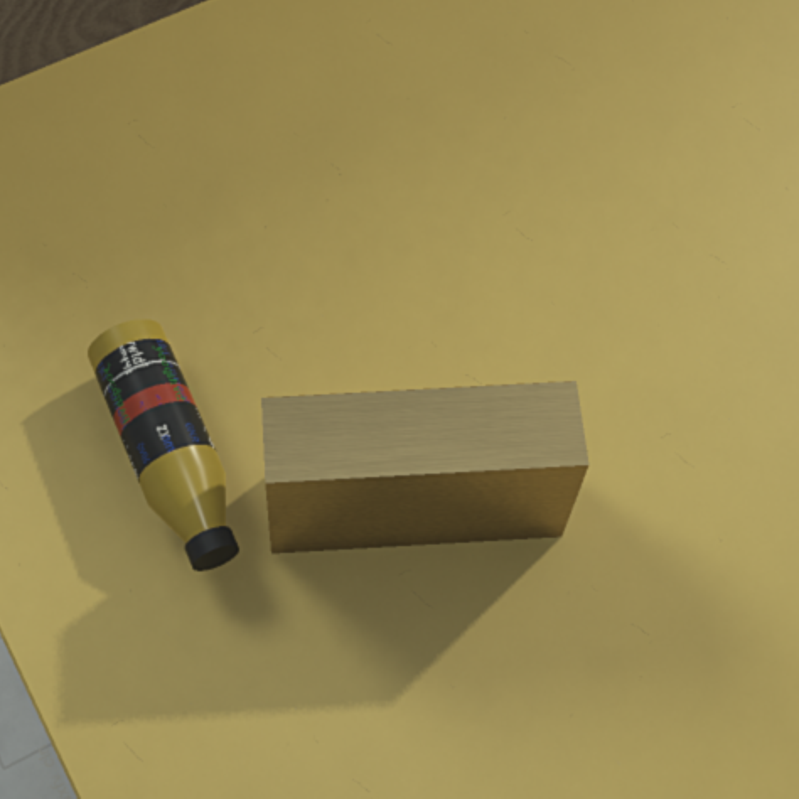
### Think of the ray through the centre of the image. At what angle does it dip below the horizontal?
About 63°.

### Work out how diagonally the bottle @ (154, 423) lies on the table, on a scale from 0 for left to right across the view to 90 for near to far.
About 66°.

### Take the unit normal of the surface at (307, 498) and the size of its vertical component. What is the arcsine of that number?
About 0°.

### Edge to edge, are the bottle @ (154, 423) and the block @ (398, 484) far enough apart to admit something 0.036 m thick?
Nope.

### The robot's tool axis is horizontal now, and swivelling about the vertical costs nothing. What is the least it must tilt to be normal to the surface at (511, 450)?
About 90°.

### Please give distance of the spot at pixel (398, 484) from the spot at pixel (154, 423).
About 0.161 m.

